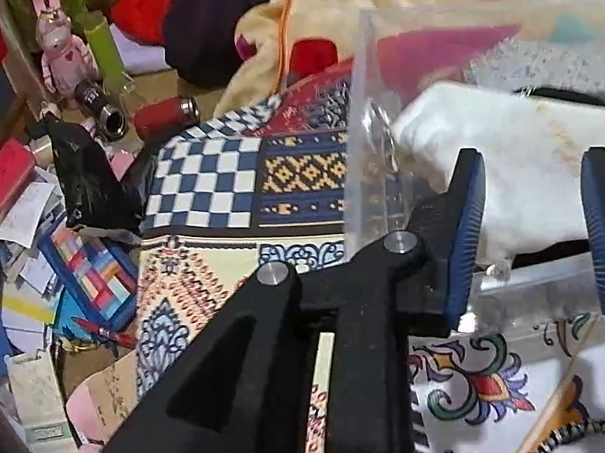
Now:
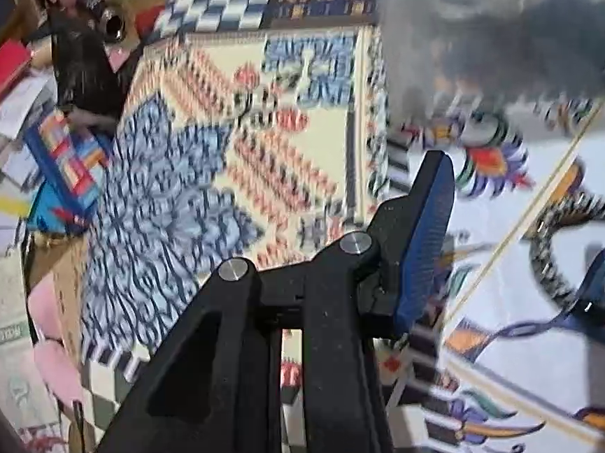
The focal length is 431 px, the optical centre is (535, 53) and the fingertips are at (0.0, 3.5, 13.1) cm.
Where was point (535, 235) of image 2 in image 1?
out of view
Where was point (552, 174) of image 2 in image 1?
[552, 394]
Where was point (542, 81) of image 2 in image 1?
[538, 293]
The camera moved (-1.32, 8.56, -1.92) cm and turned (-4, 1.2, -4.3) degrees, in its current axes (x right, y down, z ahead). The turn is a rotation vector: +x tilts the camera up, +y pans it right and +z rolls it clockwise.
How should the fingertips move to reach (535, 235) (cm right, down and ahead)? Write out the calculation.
Same point in image 1: out of view, so can't triangulate
Depth by eye ~ 14.6 cm
Right of the camera ~ 0.0 cm
Down from the camera ~ 6.6 cm
Offset = (right, down, depth) - fingertips = (0.0, 6.6, 14.6) - (0.0, 3.5, 13.1) = (0.0, 3.1, 1.5) cm
Between the fingers? no
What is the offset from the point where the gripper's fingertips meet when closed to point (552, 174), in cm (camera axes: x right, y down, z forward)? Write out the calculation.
Same point in image 1: (552, 394)
Lens distortion: too large to triangulate
Depth by eye ~ 16.8 cm
Right of the camera ~ 0.7 cm
Down from the camera ~ 4.9 cm
Offset = (right, down, depth) - fingertips = (0.7, 4.9, 16.8) - (0.0, 3.5, 13.1) = (0.7, 1.4, 3.7) cm
Between the fingers? no
